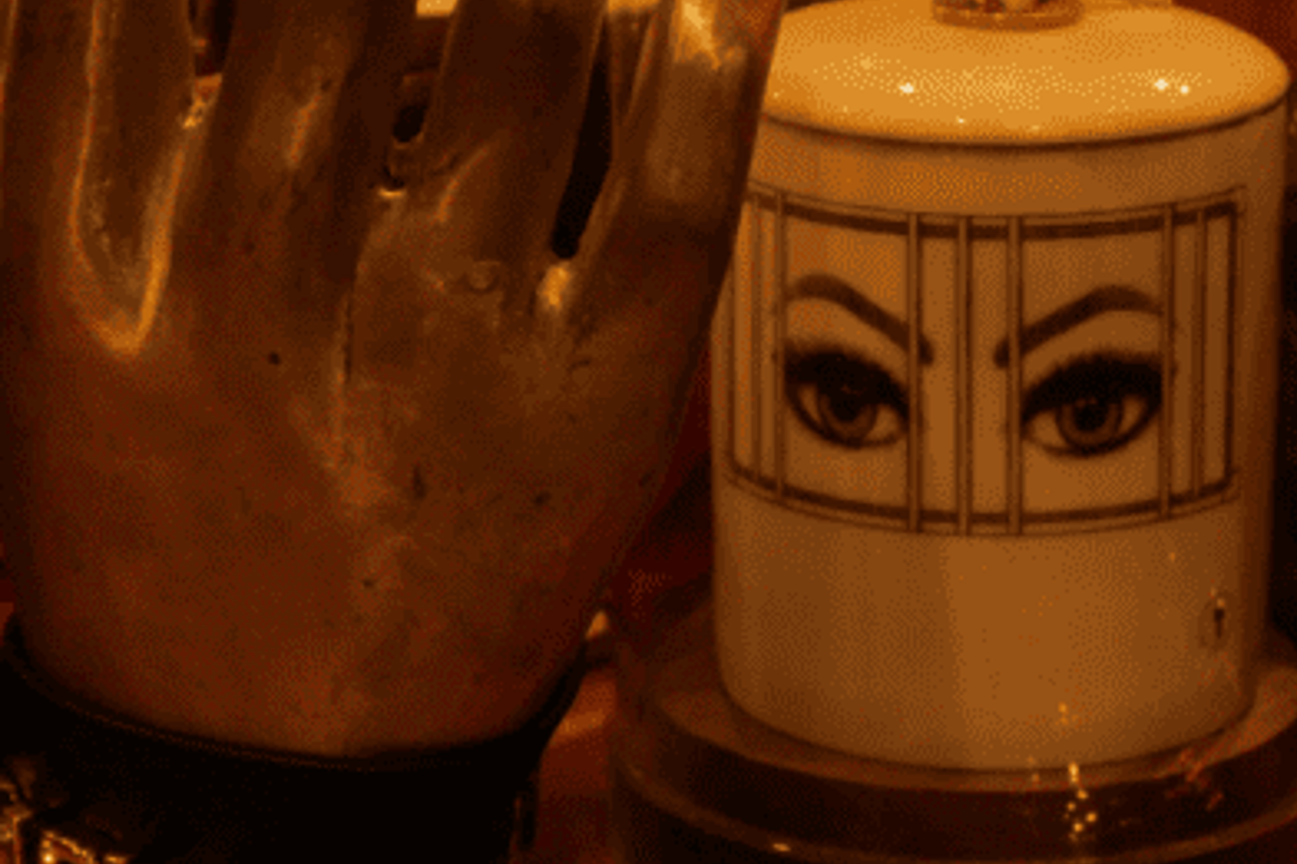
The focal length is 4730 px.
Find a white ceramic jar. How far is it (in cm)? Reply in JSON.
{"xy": [1004, 385], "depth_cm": 72.9}
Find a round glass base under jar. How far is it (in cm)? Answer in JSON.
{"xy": [964, 835], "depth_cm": 74.6}
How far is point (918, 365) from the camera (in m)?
0.729
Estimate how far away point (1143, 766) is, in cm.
75.6
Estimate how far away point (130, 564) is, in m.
0.679
